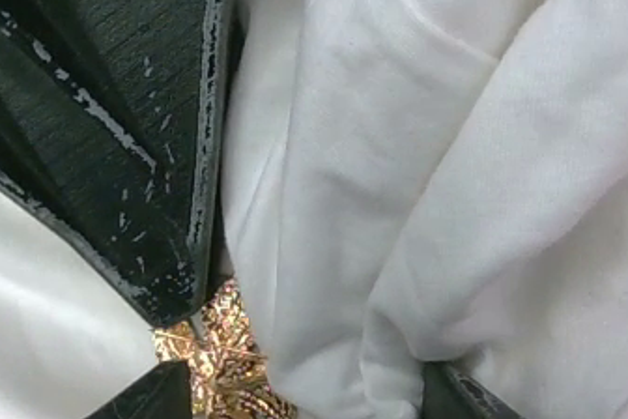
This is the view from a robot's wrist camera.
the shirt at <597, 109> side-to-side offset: Right 4cm.
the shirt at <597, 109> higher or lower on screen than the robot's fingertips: Higher.
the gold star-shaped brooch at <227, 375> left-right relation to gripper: Left.
